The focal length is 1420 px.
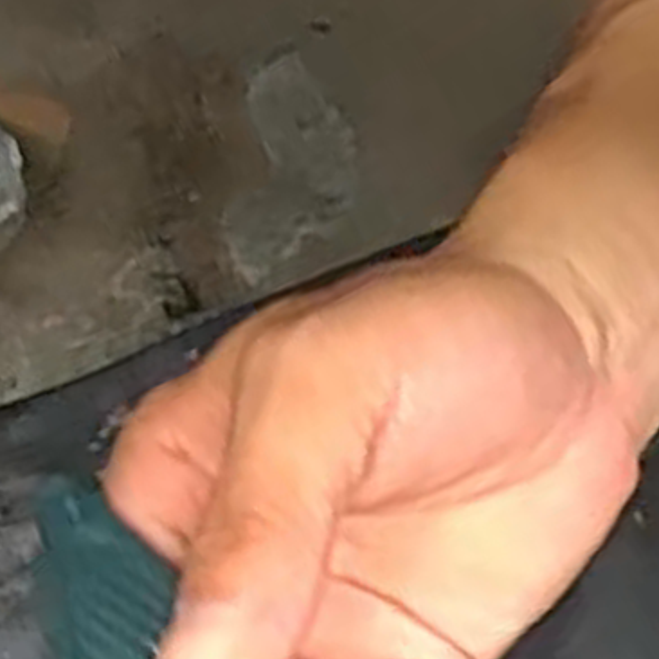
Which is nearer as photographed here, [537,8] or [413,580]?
[413,580]

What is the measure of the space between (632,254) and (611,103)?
0.035 metres

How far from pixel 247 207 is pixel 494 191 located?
902mm

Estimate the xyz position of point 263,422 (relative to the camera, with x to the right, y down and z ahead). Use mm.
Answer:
(-11, 15, 230)

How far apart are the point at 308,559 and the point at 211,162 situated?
109.3 cm

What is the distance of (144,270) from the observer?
1194 mm

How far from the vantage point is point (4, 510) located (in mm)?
375

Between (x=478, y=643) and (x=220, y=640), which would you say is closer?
(x=220, y=640)

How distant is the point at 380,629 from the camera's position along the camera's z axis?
27.4 cm

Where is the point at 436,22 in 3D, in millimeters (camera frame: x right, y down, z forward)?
(101, -295, 1410)

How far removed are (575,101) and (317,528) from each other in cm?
12.4

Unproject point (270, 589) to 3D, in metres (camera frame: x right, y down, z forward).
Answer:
(-0.009, 0.041, 0.219)

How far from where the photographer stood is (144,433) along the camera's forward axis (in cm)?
26.7

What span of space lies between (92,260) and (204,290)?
0.467 ft

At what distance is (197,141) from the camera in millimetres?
1277

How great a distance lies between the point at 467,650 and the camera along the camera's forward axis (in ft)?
0.915

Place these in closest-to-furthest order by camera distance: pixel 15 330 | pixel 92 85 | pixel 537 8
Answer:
pixel 15 330
pixel 92 85
pixel 537 8

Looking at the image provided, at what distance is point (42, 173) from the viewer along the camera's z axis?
1.209 meters

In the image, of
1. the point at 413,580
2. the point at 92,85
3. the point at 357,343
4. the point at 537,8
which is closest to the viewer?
the point at 357,343

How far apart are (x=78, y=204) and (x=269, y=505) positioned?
1.050 m

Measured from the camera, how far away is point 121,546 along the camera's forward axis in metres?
0.246

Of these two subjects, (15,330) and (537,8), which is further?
(537,8)

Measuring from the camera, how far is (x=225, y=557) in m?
0.222
